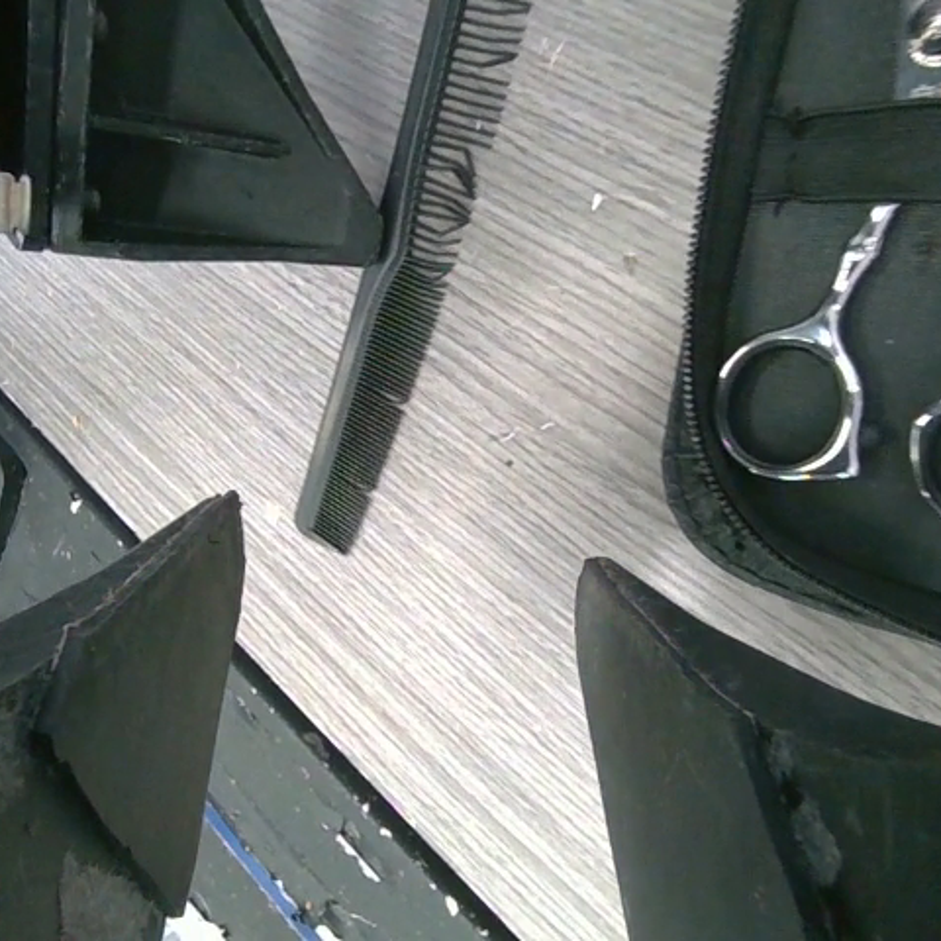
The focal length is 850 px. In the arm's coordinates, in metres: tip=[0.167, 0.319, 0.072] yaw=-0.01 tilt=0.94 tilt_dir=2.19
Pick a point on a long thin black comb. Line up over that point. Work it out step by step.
Long thin black comb: pixel (424, 249)
Going straight down, the gripper lands at: (562, 512)
Offset right in the image ≈ -0.039 m
Offset up in the image ≈ 0.060 m
Image right, in the arm's axes = (cos(yaw), sin(yaw)) = (cos(-0.01), sin(-0.01)) = (1.000, -0.010)
Image up, in the arm's axes = (-sin(yaw), cos(yaw)) = (0.010, 1.000)
Move = offset right · image right + offset up · image up = -0.039 · (1.000, -0.010) + 0.060 · (0.010, 1.000) = (-0.038, 0.060) m
Target = tip + move = (0.167, 0.319) + (-0.038, 0.060) = (0.129, 0.379) m
Length of the move = √((-0.038)² + 0.060²) = 0.071 m
Lined up before the move (within 0.02 m)? 0.071 ≥ 0.02, so no
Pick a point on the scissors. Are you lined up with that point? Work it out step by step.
Scissors: pixel (932, 77)
Going straight down, the gripper lands at: (562, 512)
Offset right in the image ≈ 0.068 m
Offset up in the image ≈ 0.081 m
Image right, in the arm's axes = (cos(yaw), sin(yaw)) = (cos(-0.01), sin(-0.01)) = (1.000, -0.010)
Image up, in the arm's axes = (-sin(yaw), cos(yaw)) = (0.010, 1.000)
Move = offset right · image right + offset up · image up = 0.068 · (1.000, -0.010) + 0.081 · (0.010, 1.000) = (0.069, 0.080) m
Target = tip + move = (0.167, 0.319) + (0.069, 0.080) = (0.236, 0.399) m
Length of the move = √(0.069² + 0.080²) = 0.106 m
Lined up (within 0.02 m)? 0.106 ≥ 0.02, so no
